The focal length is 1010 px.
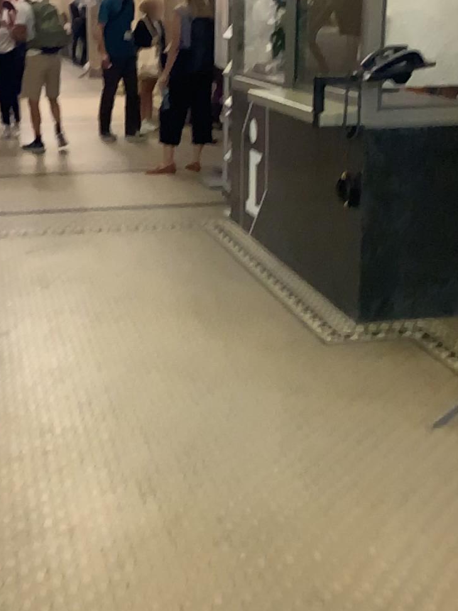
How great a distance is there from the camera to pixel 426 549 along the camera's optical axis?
9.24ft

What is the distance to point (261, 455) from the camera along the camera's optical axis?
11.0ft

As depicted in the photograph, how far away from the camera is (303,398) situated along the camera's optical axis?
3.83 metres

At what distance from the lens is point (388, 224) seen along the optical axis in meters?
4.69

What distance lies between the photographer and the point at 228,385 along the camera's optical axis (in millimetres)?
3948

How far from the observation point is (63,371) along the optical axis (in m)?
4.05

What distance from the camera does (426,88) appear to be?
4553mm

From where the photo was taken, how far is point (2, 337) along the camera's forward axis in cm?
439

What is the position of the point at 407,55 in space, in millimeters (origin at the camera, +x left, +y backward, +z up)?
(-790, -4486, 1111)

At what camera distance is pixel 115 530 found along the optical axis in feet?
9.42
